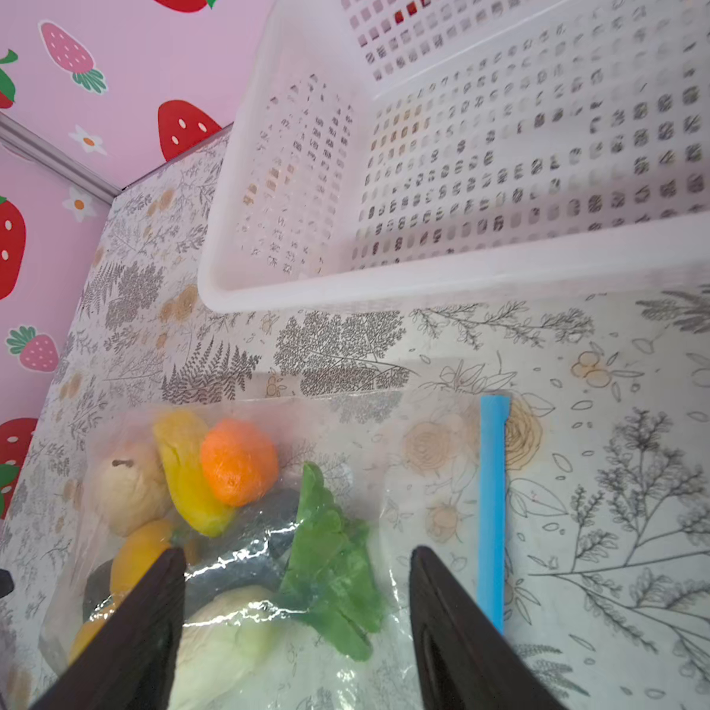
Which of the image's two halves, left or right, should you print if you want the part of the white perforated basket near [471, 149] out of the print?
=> left
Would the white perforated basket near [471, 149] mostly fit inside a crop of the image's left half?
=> no
